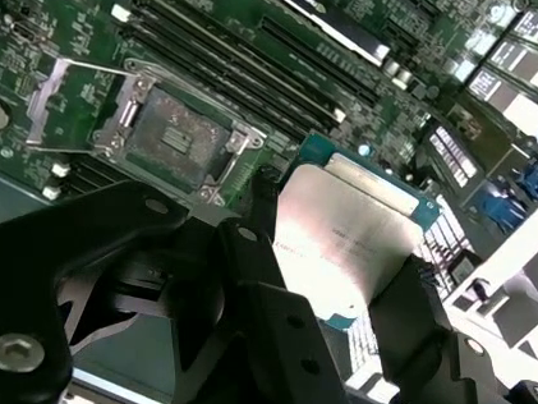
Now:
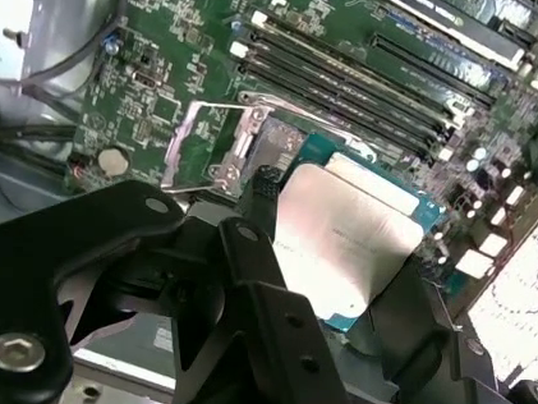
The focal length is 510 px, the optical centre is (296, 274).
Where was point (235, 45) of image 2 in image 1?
[116, 8]
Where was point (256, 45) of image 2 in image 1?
[143, 12]
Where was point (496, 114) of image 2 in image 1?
[382, 113]
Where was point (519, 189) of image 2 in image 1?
hidden
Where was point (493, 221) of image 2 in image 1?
hidden
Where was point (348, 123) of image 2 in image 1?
[235, 104]
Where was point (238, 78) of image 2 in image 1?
[125, 44]
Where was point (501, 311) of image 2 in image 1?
hidden
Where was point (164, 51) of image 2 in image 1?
[48, 6]
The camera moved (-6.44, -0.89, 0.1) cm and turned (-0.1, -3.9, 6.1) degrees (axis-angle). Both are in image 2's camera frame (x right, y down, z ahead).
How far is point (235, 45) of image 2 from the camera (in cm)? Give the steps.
In image 1: (116, 8)
Lens distortion: small
With the camera's turn undone = (116, 8) rotated by (0.1, 3.9, -6.1) degrees = (128, 31)
Disparity in x = 128 - 235 = -107 px
Pixels from centre = 128 - 296 = -168 px
Depth = (focal length * move right - pixels from centre * move ahead) / disparity = (510 * (-6.44) - (-168) * 0.1) / (-107) = (-3284.4 - (-16.8)) / (-107) = -3267.6 / (-107) = 30.5 cm
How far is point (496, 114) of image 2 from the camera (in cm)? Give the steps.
In image 1: (382, 113)
Lens distortion: small
With the camera's turn undone = (382, 113) rotated by (0.1, 3.9, -6.1) degrees = (400, 100)
Disparity in x = 400 - 496 = -96 px
Pixels from centre = 400 - 296 = 104 px
Depth = (focal length * move right - pixels from centre * move ahead) / disparity = (510 * (-6.44) - 104 * 0.1) / (-96) = (-3284.4 - 10.4) / (-96) = -3294.8 / (-96) = 34.3 cm
